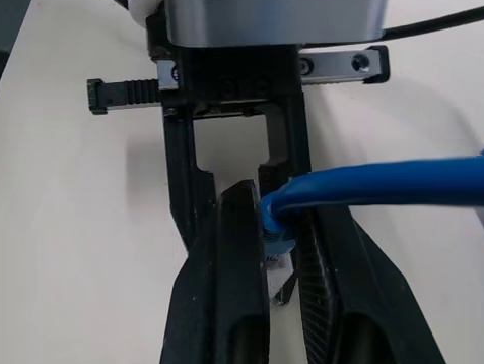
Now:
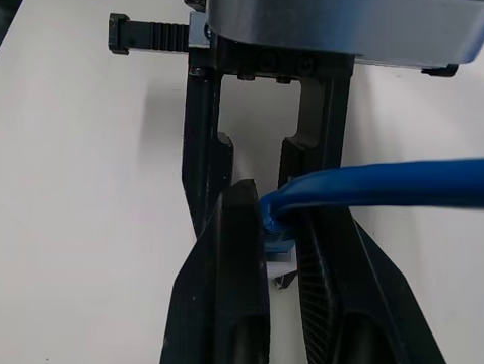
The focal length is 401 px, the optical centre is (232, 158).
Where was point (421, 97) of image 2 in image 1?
[377, 112]
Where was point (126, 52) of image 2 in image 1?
[105, 111]
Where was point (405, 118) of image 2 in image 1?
[366, 133]
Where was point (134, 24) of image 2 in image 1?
[109, 85]
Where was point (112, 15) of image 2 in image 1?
[89, 81]
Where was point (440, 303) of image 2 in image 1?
[437, 293]
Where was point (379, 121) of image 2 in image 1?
[345, 139]
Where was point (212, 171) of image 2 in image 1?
[200, 201]
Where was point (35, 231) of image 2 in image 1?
[36, 298]
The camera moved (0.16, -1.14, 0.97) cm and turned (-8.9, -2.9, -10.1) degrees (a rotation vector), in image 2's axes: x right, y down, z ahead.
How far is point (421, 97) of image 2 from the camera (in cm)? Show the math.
In image 1: (377, 112)
Lens distortion: small
With the camera's turn undone = (377, 112) rotated by (8.9, 2.9, 10.1) degrees = (416, 76)
Disparity in y = 76 − 97 = -21 px
Pixels from centre = 76 − 158 = -82 px
Depth = (focal length × move down − pixels from centre × move ahead) ÷ disparity = (401 × (-1.14) − (-82) × 0.97) ÷ (-21) = (-457.14 − (-79.54)) ÷ (-21) = -377.6 ÷ (-21) = 18.0 cm
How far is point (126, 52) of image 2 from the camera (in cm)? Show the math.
In image 1: (105, 111)
Lens distortion: small
With the camera's turn undone = (105, 111) rotated by (8.9, 2.9, 10.1) degrees = (139, 27)
Disparity in y = 27 − 52 = -25 px
Pixels from centre = 27 − 158 = -131 px
Depth = (focal length × move down − pixels from centre × move ahead) ÷ disparity = (401 × (-1.14) − (-131) × 0.97) ÷ (-25) = (-457.14 − (-127.07)) ÷ (-25) = -330.07 ÷ (-25) = 13.2 cm
